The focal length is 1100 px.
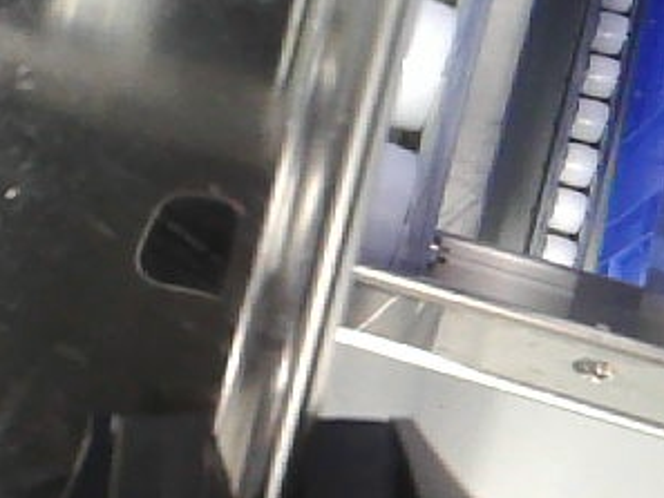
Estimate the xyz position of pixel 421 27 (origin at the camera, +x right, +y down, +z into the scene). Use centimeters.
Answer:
(2.3, -5.8, 28.8)

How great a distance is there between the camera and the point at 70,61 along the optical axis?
0.152 meters

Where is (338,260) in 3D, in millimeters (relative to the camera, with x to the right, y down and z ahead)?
(1, 1, 137)

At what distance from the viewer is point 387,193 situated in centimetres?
28.2

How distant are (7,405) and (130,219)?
0.032m

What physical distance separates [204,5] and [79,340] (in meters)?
0.051

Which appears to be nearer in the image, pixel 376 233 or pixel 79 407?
pixel 79 407

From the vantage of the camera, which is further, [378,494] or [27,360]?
[27,360]

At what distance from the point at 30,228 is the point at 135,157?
0.019 m

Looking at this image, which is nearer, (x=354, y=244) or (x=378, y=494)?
(x=378, y=494)

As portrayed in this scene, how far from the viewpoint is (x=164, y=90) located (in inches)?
5.97

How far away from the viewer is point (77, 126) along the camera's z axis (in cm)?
15.4

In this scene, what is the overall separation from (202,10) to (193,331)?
4.5cm

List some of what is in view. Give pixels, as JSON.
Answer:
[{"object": "roller track", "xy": [604, 77]}]

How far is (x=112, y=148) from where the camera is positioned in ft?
0.504

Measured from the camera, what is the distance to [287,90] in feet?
0.493

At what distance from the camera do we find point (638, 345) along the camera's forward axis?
9.66 inches

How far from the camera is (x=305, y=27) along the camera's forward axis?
15.0 centimetres
